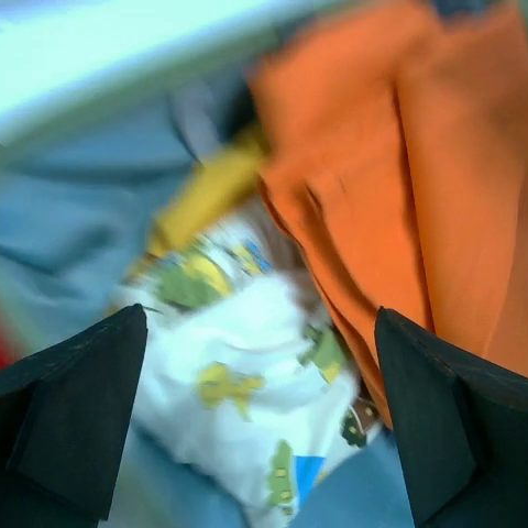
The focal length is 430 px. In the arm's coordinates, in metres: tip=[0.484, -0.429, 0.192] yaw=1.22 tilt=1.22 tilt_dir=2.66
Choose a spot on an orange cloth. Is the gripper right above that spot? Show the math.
Orange cloth: pixel (465, 210)
Going straight down, the gripper lands at: (208, 354)
Error right in the image ≈ 0.150 m
Error up in the image ≈ 0.089 m
Image right, in the arm's axes = (cos(yaw), sin(yaw)) = (cos(1.22), sin(1.22)) = (0.344, 0.939)
Image up, in the arm's axes = (-sin(yaw), cos(yaw)) = (-0.939, 0.344)
Move = error right · image right + error up · image up = 0.150 · (0.344, 0.939) + 0.089 · (-0.939, 0.344) = (-0.032, 0.171) m
Target = tip + move = (0.484, -0.429) + (-0.032, 0.171) = (0.452, -0.258) m
Distance to move = √((-0.032)² + 0.171²) = 0.174 m
Lined up (within 0.02 m)? 0.174 ≥ 0.02, so no
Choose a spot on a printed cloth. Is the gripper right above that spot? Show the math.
Printed cloth: pixel (246, 385)
Going straight down, the gripper lands at: (208, 354)
Error right in the image ≈ 0.024 m
Error up in the image ≈ -0.016 m
Image right, in the arm's axes = (cos(yaw), sin(yaw)) = (cos(1.22), sin(1.22)) = (0.344, 0.939)
Image up, in the arm's axes = (-sin(yaw), cos(yaw)) = (-0.939, 0.344)
Move = error right · image right + error up · image up = 0.024 · (0.344, 0.939) + (-0.016) · (-0.939, 0.344) = (0.023, 0.017) m
Target = tip + move = (0.484, -0.429) + (0.023, 0.017) = (0.507, -0.412) m
Distance to move = √(0.023² + 0.017²) = 0.029 m
Lined up (within 0.02 m)? 0.029 ≥ 0.02, so no
